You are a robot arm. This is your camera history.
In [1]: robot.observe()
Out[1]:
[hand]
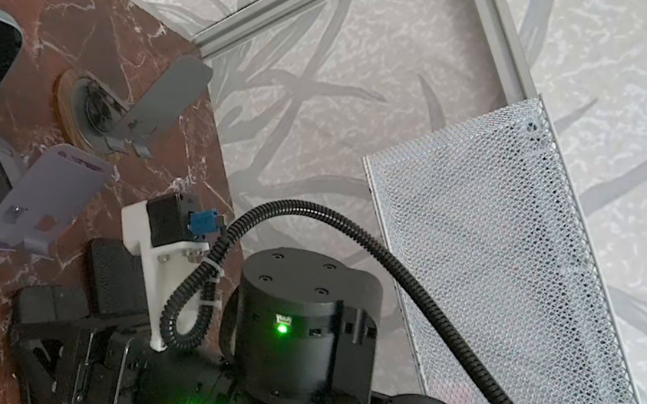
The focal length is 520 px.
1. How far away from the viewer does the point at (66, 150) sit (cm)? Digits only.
28.6
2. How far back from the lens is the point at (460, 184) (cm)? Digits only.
64.6
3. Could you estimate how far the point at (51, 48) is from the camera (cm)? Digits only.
43.5
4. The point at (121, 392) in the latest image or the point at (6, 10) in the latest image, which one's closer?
point at (121, 392) in the latest image
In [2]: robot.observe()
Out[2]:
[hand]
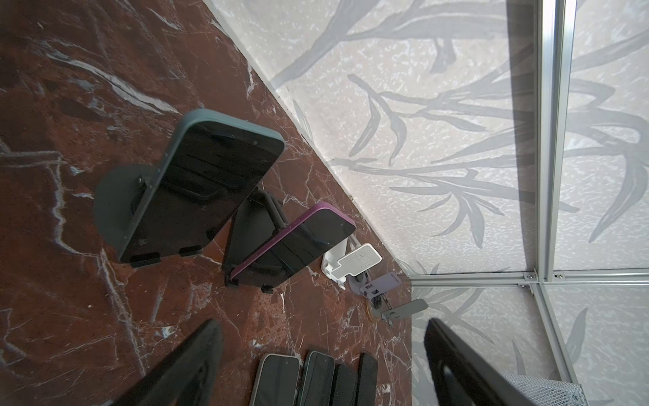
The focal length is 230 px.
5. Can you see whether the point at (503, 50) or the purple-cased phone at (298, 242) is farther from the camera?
point at (503, 50)
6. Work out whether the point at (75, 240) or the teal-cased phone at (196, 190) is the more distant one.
point at (75, 240)
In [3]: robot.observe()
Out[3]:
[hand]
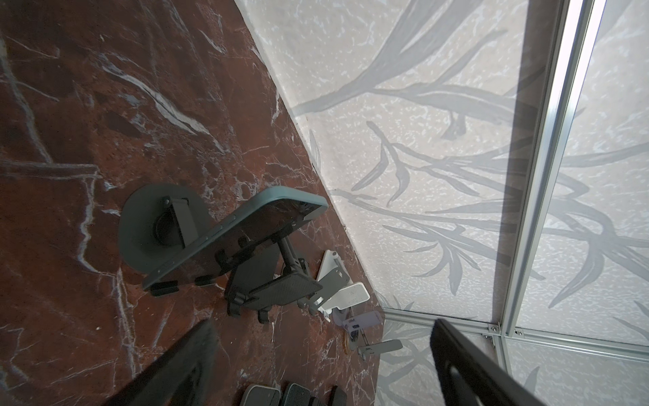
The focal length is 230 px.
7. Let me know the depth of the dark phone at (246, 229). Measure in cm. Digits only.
14.4
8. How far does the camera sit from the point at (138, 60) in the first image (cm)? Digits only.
58.7
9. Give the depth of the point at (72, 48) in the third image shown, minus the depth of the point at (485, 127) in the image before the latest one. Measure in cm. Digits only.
-24.4
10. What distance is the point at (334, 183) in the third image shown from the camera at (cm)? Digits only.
55.8
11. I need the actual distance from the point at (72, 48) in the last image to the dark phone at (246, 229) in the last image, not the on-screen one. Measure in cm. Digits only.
19.5
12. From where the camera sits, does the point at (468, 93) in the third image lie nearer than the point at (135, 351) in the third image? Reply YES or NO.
NO
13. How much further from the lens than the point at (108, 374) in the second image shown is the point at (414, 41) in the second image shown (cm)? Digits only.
16.1
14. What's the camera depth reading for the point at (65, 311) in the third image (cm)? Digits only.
16.4
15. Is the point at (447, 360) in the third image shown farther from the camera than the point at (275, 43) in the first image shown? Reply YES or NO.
NO
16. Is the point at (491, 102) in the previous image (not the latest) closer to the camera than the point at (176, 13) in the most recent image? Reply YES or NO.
NO
